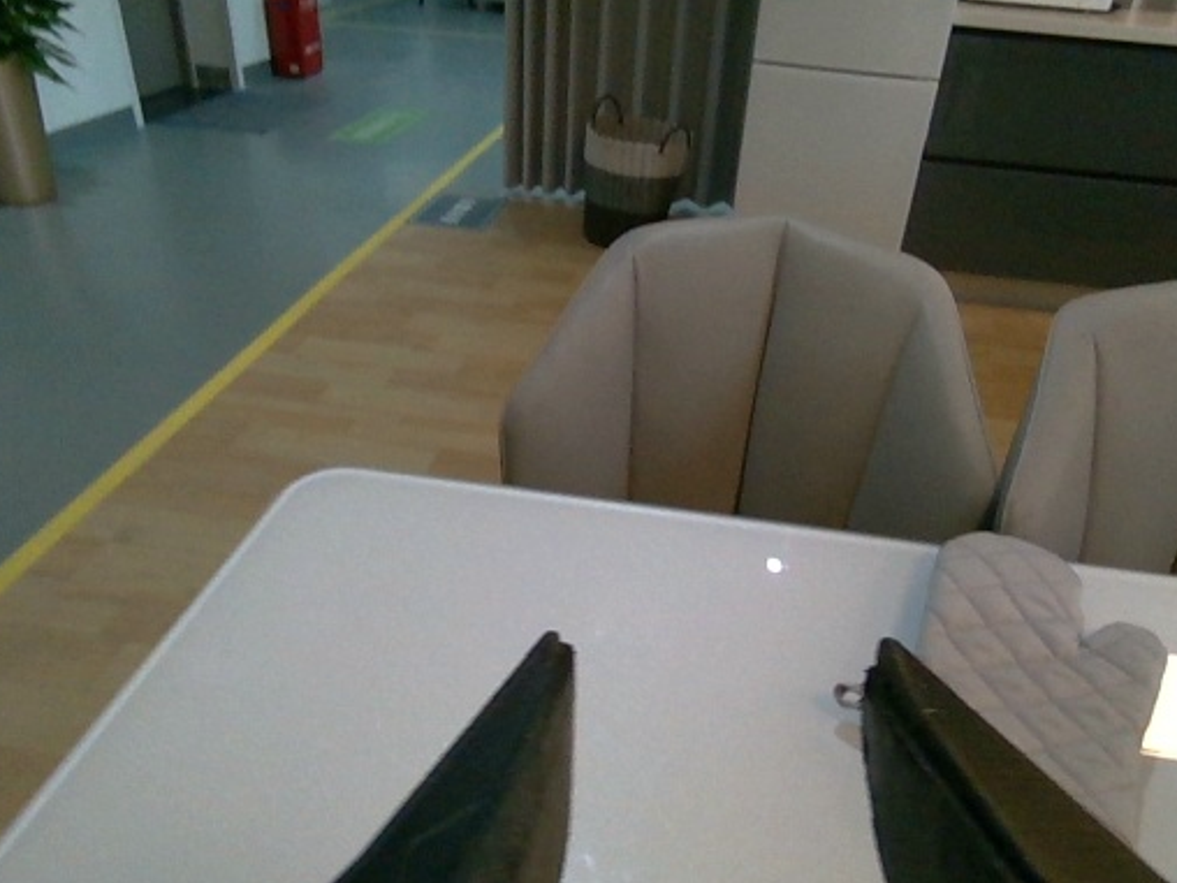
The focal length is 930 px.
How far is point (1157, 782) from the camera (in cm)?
54.8
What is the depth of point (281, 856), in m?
0.481
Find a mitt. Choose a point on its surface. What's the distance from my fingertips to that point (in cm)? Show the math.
Where the fingertips would meet: at (712, 664), depth ~ 10.2 cm
Mitt: at (1039, 652), depth ~ 59.9 cm
Ahead = object depth - fingertip depth = 59.9 - 10.2 = 49.7 cm
Right of the fingertips ~ 25.6 cm
Down from the fingertips ~ 9.8 cm
Straight-line distance = sqrt(ahead**2 + right**2 + down**2) = sqrt(49.7**2 + 25.6**2 + 9.8**2) = 56.8 cm
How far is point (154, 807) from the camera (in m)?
0.501
